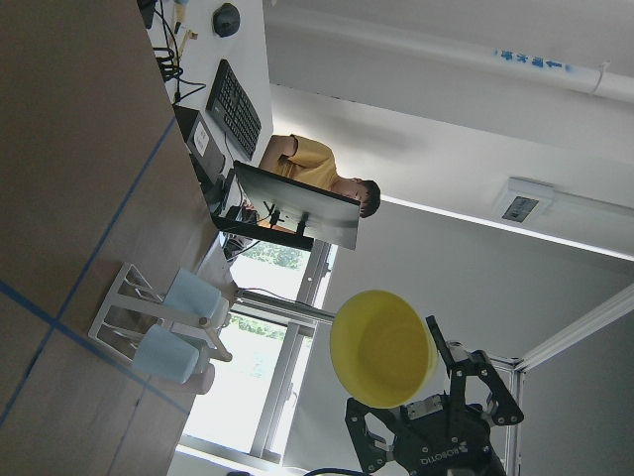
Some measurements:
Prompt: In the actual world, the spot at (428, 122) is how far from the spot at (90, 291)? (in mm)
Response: 1988

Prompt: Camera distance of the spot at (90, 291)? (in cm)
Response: 70.1

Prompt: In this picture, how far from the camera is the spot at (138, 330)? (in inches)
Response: 35.1

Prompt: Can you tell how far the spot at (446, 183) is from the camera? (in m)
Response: 2.757

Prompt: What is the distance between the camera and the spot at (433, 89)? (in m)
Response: 2.365

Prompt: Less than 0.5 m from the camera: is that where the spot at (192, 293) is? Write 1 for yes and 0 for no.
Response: 0

